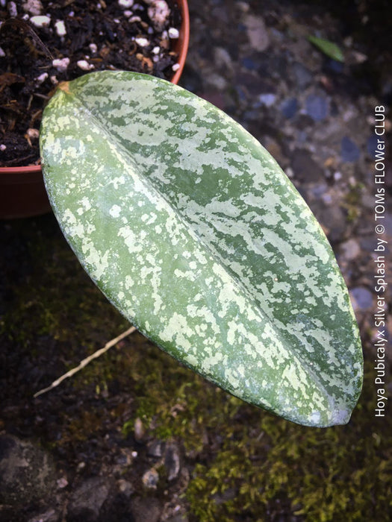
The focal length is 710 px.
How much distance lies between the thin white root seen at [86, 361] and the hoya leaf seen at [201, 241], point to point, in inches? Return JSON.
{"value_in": 3}
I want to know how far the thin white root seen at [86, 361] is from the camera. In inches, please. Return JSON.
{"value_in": 8}
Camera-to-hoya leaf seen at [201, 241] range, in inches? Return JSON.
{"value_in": 6}
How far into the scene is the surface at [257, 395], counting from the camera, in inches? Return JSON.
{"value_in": 6}
